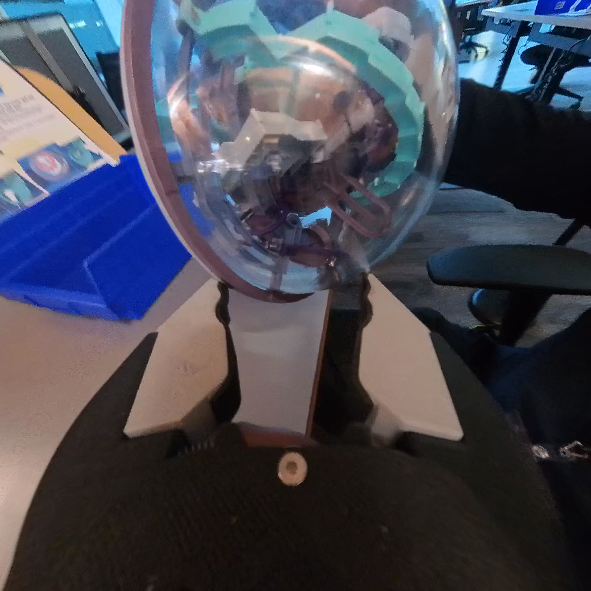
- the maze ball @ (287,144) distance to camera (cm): 8
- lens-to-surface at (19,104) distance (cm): 40
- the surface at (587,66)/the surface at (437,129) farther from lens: surface at (587,66)
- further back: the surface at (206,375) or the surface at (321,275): surface at (321,275)
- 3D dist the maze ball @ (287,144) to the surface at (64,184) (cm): 53
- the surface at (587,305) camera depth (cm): 108
